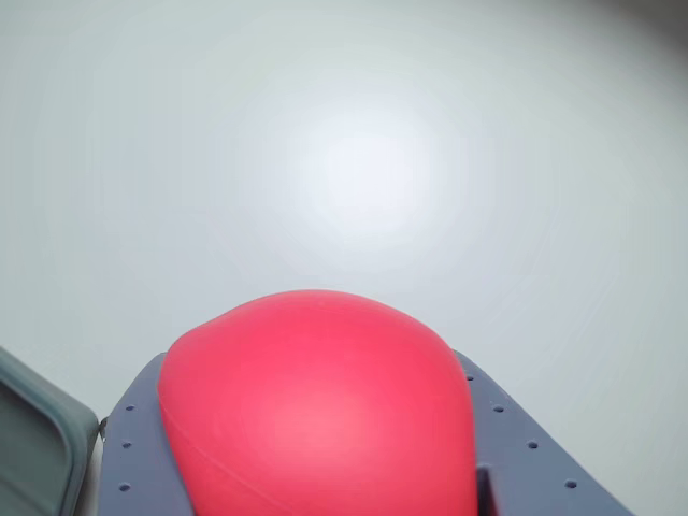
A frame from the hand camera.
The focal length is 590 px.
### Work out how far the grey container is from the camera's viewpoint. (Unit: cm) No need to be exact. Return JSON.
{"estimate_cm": 28}

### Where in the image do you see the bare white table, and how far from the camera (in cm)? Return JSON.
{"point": [354, 161], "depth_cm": 32}

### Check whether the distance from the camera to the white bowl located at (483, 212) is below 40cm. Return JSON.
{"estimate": null}

